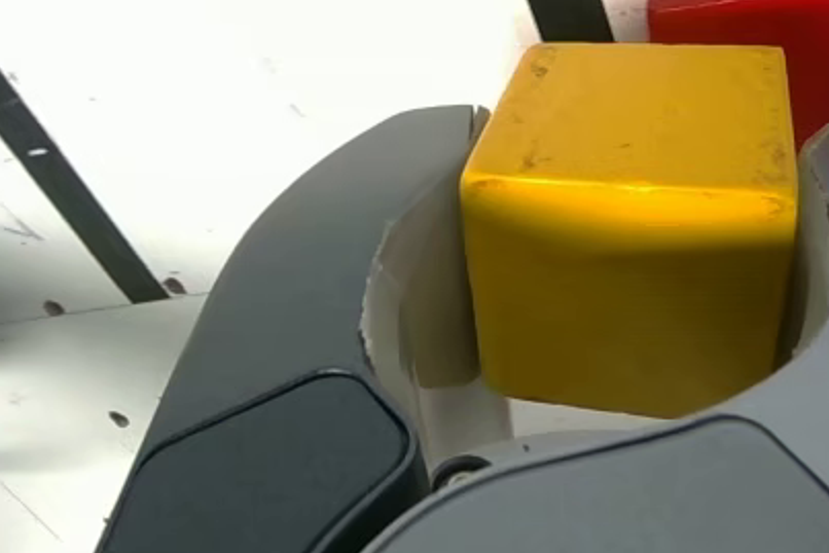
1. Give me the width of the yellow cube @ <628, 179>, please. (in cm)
3.9 cm
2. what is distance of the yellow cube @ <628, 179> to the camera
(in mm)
93 mm
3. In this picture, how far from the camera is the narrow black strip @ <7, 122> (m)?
0.264 m
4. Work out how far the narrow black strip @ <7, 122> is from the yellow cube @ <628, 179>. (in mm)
247 mm
